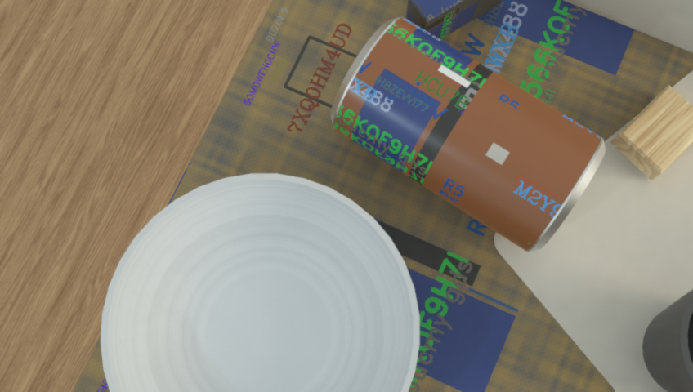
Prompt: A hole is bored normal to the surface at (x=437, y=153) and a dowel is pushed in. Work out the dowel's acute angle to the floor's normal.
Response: 43 deg

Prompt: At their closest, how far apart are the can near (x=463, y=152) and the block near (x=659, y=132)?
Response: 2.0 centimetres

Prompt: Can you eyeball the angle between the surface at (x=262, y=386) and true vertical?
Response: 90 deg

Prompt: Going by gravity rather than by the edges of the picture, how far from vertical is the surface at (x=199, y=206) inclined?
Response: 27 deg

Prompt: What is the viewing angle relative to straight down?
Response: 13 deg

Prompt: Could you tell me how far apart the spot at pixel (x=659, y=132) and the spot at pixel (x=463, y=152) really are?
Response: 11.7 centimetres

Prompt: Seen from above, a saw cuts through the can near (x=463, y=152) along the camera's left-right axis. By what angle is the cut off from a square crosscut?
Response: 53 deg

